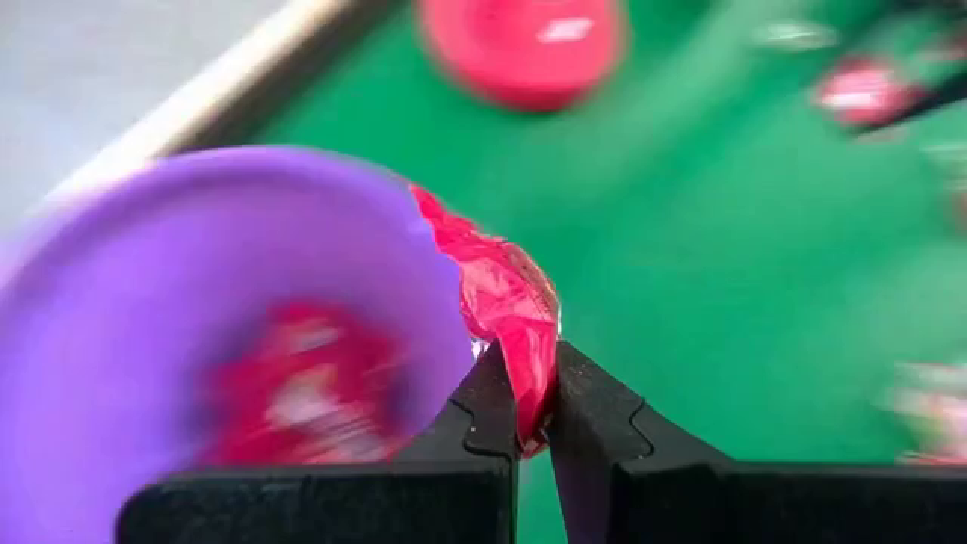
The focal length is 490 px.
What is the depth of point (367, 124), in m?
0.329
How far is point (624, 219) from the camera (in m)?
0.367
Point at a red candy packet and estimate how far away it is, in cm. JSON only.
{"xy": [508, 296], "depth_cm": 10.5}
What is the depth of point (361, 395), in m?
0.230
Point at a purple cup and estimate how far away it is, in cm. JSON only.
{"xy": [244, 228], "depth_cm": 19.5}
